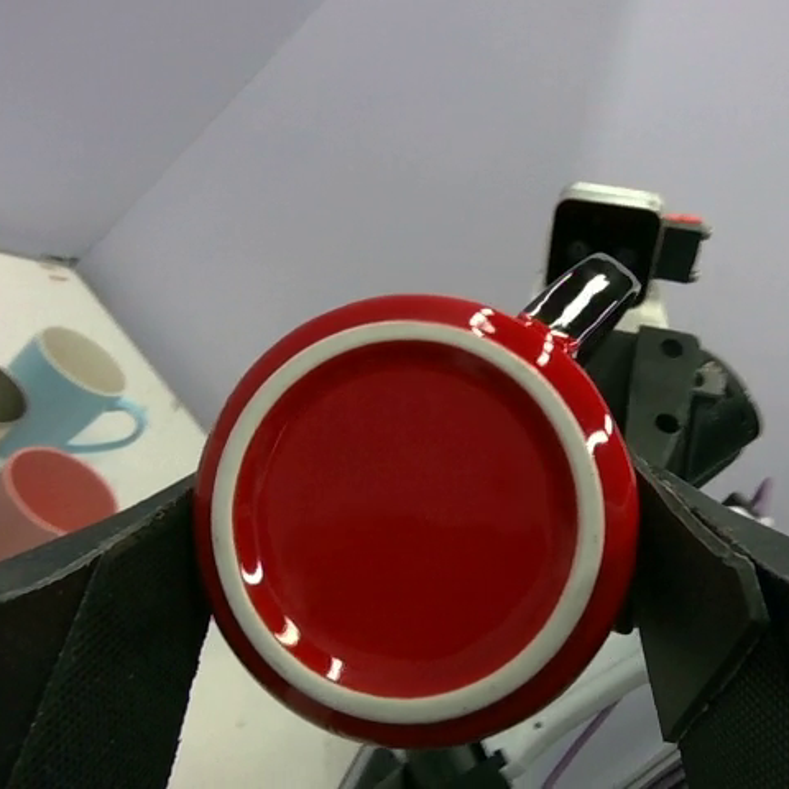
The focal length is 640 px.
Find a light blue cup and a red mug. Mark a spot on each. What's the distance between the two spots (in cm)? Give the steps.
Light blue cup: pixel (69, 378), depth ≈ 51.4 cm
Red mug: pixel (416, 497), depth ≈ 11.2 cm
Offset in the image plane ≈ 31.2 cm
Depth offset = 51.4 − 11.2 = 40.2 cm
Straight-line distance = √(offset in the image plane² + depth offset²) = √(31.2² + 40.2²) = 50.9 cm
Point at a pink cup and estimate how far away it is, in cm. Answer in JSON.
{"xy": [45, 493], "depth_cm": 44.8}
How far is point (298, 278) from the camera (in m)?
0.879
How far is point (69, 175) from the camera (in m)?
0.785
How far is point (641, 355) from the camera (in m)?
0.221
